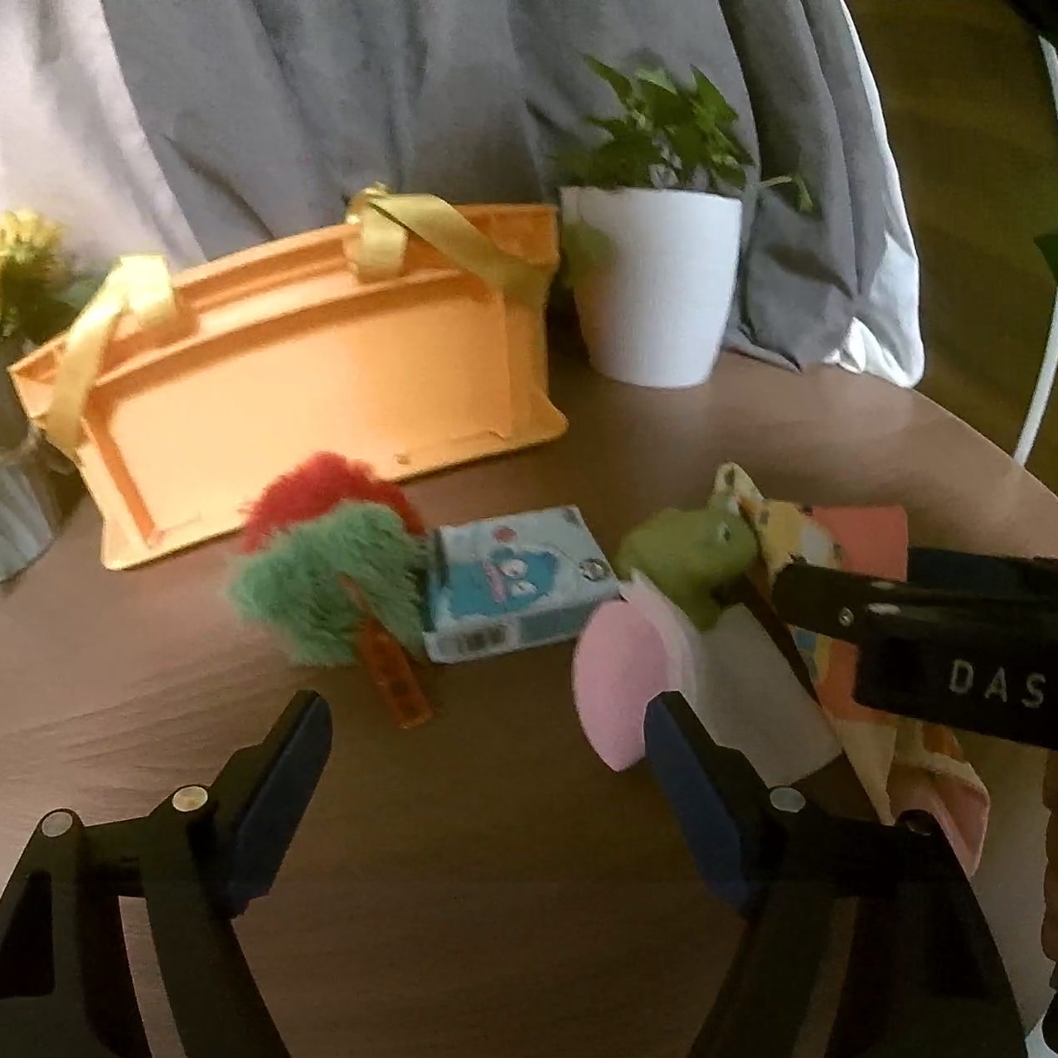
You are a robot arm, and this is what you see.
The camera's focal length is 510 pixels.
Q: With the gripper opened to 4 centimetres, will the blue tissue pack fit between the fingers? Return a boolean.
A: false
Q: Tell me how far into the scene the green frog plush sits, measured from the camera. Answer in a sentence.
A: The green frog plush sits about 17.2 centimetres away.
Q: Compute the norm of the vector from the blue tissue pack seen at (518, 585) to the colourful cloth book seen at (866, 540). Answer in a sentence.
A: That's roughly 13.0 centimetres.
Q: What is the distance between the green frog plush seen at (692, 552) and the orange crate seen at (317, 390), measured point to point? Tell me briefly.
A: roughly 19.1 centimetres
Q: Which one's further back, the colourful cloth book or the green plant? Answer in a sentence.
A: The green plant is further.
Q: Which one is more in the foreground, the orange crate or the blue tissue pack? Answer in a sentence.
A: The blue tissue pack is closer to the camera.
